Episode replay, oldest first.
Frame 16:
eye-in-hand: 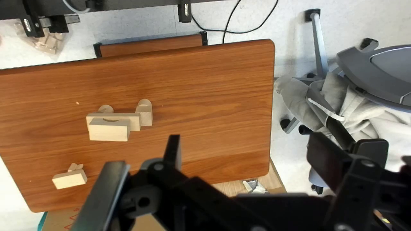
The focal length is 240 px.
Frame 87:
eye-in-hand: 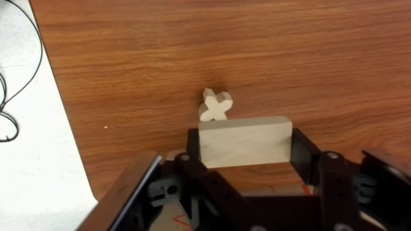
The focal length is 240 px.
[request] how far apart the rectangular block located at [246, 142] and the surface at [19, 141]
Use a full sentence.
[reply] A straight line from the rectangular block located at [246, 142] to the surface at [19, 141] would be 125.5 cm long.
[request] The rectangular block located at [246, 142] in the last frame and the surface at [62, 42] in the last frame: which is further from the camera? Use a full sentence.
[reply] Of the rectangular block located at [246, 142] in the last frame and the surface at [62, 42] in the last frame, the one with the larger depth is the surface at [62, 42] in the last frame.
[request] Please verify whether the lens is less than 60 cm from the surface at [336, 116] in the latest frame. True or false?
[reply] True
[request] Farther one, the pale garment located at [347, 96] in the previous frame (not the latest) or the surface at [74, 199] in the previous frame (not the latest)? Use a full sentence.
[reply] Measured from the camera, the farther of the pale garment located at [347, 96] in the previous frame (not the latest) and the surface at [74, 199] in the previous frame (not the latest) is the pale garment located at [347, 96] in the previous frame (not the latest).
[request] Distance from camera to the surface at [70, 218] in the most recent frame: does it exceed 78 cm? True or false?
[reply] True
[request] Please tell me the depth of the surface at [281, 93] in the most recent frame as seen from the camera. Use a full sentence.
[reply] The surface at [281, 93] in the most recent frame lies at roughly 22.5 cm from the camera.
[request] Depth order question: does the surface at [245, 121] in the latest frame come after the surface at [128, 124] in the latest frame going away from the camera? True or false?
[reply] False
